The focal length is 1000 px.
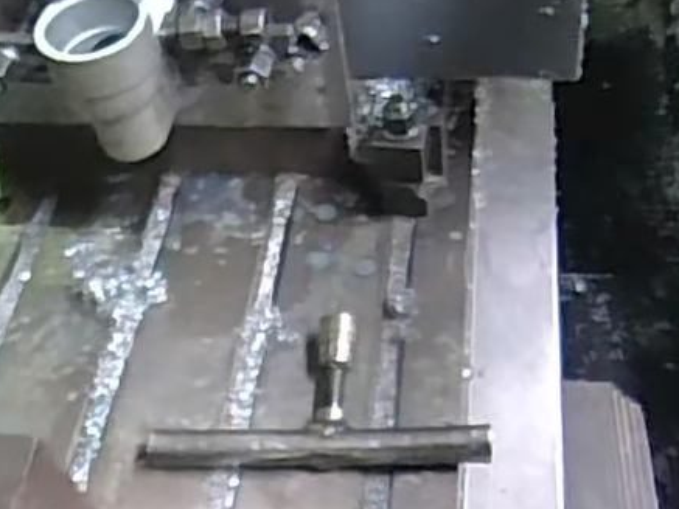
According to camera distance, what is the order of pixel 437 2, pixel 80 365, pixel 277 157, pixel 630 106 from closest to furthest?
pixel 437 2
pixel 80 365
pixel 277 157
pixel 630 106

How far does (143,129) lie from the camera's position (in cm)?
68.6

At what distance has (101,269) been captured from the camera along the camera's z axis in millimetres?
834

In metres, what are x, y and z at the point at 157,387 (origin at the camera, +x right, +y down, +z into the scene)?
(-0.135, 0.097, 0.772)

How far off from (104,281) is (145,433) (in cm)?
14.1

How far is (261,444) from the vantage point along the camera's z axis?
0.715m

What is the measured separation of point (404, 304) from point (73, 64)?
0.318 m

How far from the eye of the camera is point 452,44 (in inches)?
29.19

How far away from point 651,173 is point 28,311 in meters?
0.830

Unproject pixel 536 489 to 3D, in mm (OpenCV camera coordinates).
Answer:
(150, 175, 774)

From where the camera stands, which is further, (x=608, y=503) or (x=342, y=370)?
(x=608, y=503)

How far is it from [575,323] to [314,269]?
0.512 metres

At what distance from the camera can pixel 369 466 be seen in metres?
0.713

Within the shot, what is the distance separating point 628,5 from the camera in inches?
60.97

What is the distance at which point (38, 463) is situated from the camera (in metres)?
0.541

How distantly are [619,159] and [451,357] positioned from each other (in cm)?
64.3

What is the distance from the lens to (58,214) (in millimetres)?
880

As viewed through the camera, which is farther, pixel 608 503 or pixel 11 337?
pixel 608 503

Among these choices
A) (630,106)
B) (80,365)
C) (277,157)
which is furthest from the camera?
(630,106)

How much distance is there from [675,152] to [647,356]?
287mm

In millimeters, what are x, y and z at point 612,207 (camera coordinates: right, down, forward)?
(358, -63, 1293)

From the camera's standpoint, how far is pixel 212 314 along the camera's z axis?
808 millimetres
